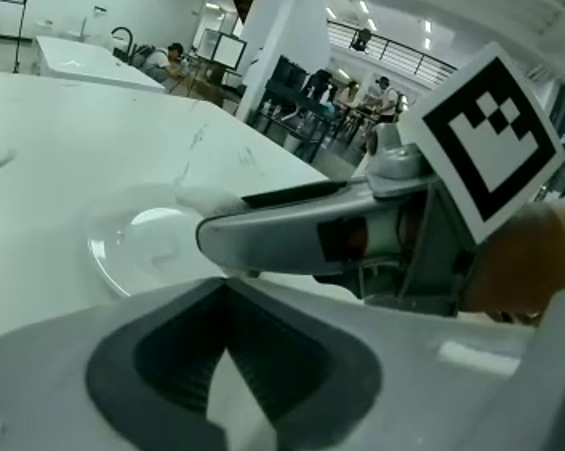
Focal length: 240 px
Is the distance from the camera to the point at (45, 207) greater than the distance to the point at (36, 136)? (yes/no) No
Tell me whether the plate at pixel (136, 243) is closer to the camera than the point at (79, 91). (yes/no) Yes
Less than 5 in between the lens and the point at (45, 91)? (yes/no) No
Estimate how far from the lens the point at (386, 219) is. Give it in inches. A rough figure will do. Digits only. 5
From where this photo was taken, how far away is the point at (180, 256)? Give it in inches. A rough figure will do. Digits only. 8
